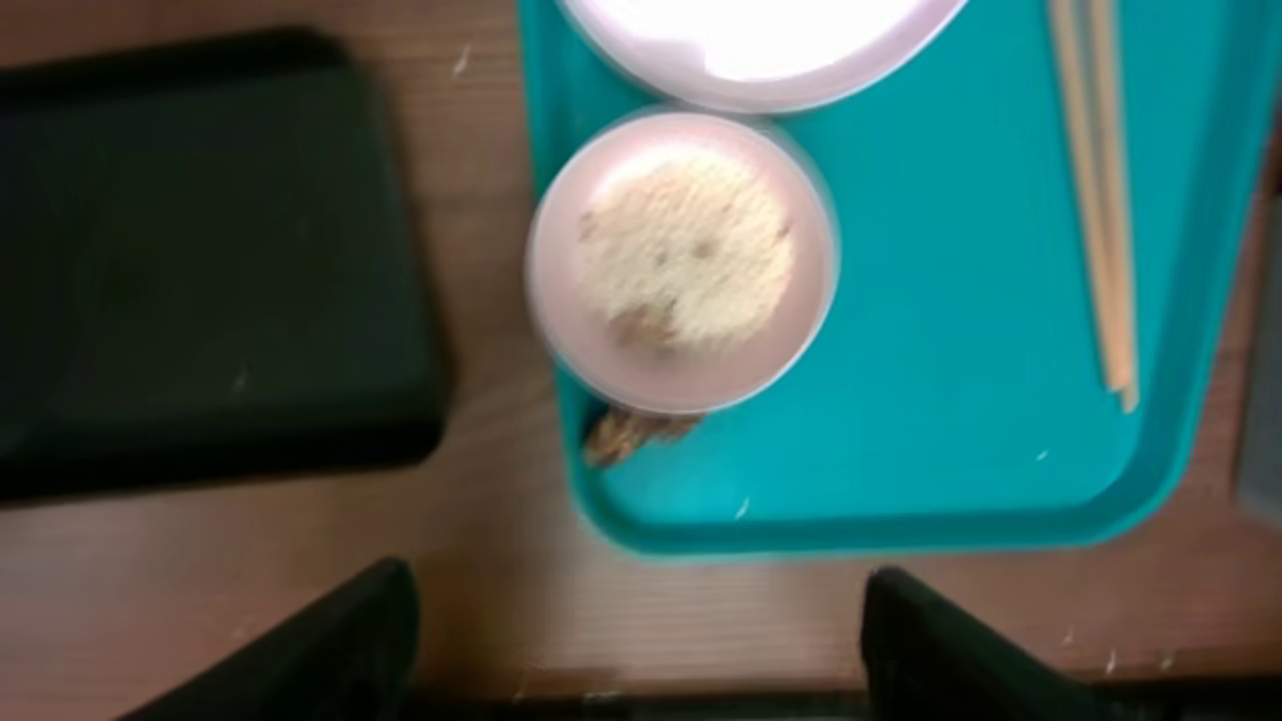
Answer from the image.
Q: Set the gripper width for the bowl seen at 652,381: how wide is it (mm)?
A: 123 mm.
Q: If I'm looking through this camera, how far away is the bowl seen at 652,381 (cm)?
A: 28.6 cm.
